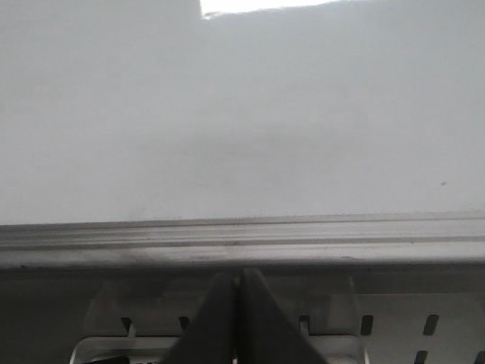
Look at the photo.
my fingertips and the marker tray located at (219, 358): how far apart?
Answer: 43 mm
